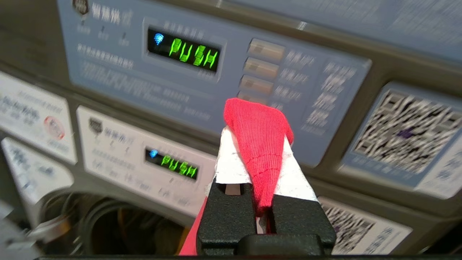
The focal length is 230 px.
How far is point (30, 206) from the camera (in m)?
0.457
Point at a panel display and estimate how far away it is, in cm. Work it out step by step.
Location: (177, 48)
Opposite edges: (179, 61), (185, 38)
Size in pixels = √((185 − 179)² + (61 − 38)²) = 24 px
True size ≈ 2.1 cm
Depth = focal length × true size / size in pixels = 230 × 2.1 / 24 = 20.1 cm
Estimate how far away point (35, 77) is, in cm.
28.6
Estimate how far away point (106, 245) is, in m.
0.613
